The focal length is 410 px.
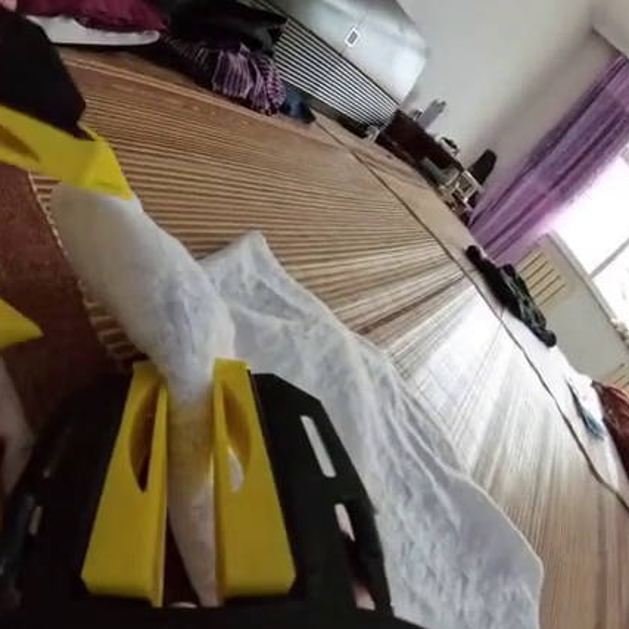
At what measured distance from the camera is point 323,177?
1.184m

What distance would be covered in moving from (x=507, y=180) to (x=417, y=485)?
6340 mm

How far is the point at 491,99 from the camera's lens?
457.7cm

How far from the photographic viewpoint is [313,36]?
6.581ft

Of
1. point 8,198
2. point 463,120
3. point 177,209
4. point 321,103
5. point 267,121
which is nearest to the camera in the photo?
point 8,198

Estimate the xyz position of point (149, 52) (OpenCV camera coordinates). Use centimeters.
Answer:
(-43.0, -77.5, 100.4)

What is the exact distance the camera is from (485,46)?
11.493ft

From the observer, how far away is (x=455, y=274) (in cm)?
153.0

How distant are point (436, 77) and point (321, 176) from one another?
9.938 feet

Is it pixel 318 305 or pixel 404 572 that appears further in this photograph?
pixel 318 305

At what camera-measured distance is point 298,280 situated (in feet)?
2.223

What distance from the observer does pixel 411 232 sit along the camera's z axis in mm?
1480

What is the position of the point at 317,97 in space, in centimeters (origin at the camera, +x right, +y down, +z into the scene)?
(8.2, -132.8, 242.5)

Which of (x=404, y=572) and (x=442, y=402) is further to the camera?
(x=442, y=402)

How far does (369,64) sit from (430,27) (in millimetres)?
806

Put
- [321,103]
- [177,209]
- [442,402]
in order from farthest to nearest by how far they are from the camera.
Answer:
[321,103]
[442,402]
[177,209]

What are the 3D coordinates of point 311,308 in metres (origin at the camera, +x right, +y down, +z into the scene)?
(-0.003, -0.008, 0.589)

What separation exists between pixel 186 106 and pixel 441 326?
0.808m

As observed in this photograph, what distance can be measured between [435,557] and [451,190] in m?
3.636

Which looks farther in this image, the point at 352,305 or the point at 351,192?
the point at 351,192

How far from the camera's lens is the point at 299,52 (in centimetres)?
203.1

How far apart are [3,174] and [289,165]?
776 millimetres

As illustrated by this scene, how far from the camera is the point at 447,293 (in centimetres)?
127.4
